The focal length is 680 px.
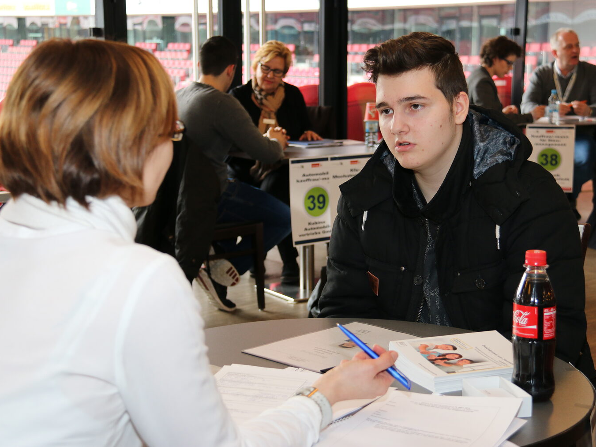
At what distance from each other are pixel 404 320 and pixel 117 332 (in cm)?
104

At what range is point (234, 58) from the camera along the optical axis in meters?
4.02

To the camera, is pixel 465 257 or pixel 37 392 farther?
pixel 465 257

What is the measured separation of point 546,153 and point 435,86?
4.17m

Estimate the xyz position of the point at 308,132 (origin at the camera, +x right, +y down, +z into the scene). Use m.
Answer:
(0.07, -0.65, 4.87)

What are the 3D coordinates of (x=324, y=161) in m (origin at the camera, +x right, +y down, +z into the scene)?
(0.15, -0.36, 3.95)

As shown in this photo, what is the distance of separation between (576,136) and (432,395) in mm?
5557

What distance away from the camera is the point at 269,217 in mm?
4127

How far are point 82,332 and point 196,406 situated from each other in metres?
0.16

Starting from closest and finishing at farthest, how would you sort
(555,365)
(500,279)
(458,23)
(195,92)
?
(555,365), (500,279), (195,92), (458,23)

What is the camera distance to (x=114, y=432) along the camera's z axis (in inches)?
33.7

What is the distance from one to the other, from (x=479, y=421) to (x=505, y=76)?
6758 millimetres

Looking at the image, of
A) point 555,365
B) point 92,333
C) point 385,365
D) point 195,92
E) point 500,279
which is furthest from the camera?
point 195,92

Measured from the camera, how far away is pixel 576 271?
1548mm

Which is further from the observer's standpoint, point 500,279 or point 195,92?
point 195,92

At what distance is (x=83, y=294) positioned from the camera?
31.2 inches

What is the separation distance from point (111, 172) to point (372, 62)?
1148 mm

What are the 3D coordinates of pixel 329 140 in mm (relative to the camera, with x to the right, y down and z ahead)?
(220, -586, 4800)

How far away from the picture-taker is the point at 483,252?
1671 mm

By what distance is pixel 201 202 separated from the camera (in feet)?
10.8

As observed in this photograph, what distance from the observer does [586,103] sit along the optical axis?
6.20m

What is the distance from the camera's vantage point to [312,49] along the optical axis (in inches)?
251

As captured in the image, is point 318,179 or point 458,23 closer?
point 318,179
